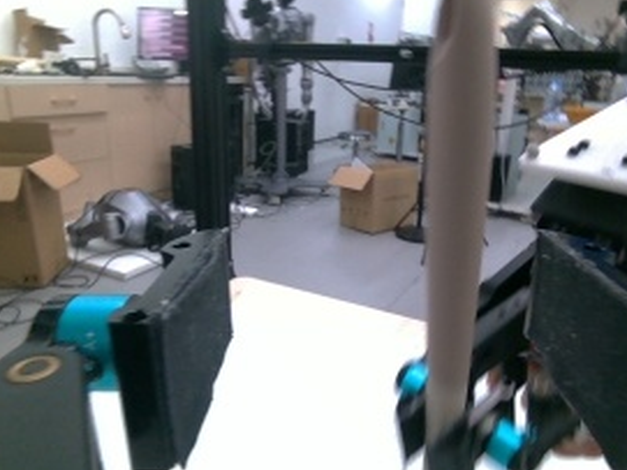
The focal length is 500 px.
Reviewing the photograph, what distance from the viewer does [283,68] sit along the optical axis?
11.440 ft

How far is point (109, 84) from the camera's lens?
276.9 centimetres

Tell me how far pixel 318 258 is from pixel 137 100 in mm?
1436

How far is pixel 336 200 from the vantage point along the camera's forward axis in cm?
363.3

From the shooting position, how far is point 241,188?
362.3cm

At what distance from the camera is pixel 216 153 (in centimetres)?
142.1

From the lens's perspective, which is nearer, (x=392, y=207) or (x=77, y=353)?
(x=77, y=353)

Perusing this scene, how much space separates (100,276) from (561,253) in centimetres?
228.2

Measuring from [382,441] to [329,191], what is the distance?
3.36 m

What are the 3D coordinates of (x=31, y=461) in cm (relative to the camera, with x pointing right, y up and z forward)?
(-2.9, -2.3, 5.1)

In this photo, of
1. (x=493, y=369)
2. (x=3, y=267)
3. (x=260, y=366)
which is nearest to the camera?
(x=493, y=369)

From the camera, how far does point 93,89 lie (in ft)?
8.80

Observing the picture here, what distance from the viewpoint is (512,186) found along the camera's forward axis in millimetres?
3699

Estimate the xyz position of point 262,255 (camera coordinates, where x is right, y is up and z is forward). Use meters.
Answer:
(-0.256, -0.106, 2.561)

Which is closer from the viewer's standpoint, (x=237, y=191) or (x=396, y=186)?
(x=396, y=186)

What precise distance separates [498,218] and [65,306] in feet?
12.04

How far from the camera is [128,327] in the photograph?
6.8cm

